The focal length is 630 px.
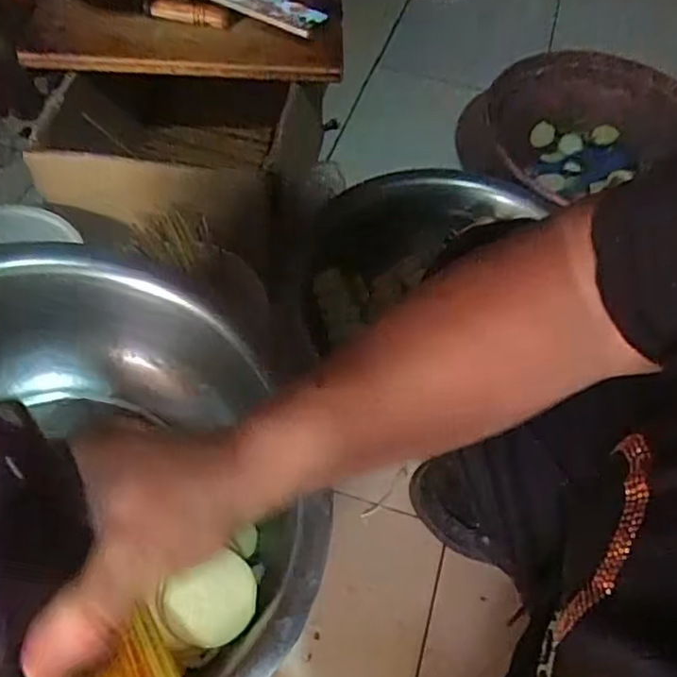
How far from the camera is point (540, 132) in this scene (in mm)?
1073

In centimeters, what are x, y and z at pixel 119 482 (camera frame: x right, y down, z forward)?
(-9.3, 6.1, 26.0)

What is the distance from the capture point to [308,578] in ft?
1.22

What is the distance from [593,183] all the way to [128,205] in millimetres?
738

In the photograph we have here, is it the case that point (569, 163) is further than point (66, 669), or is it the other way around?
point (569, 163)

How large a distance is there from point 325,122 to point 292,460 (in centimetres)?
92.4

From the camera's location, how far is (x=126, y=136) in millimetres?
973

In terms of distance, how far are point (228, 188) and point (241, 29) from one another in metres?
0.20

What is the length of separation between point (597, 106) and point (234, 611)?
998 millimetres

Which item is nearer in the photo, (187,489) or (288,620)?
(187,489)

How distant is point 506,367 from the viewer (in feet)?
0.96

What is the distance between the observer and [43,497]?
0.24 meters

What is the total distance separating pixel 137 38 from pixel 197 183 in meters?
0.25

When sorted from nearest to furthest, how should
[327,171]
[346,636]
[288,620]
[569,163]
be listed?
[288,620] < [346,636] < [327,171] < [569,163]

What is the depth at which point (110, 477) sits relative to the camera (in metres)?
0.26

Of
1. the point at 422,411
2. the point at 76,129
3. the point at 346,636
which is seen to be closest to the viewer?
the point at 422,411

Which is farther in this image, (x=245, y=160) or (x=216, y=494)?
(x=245, y=160)

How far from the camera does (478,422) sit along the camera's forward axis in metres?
0.31

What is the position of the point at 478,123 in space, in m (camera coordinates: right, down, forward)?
(0.222, -0.342, 1.048)

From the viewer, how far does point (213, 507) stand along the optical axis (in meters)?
0.27

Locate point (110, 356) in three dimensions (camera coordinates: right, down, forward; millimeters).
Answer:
(-179, 14, 488)

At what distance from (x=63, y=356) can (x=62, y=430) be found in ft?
0.20

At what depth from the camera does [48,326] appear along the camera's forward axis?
0.47m
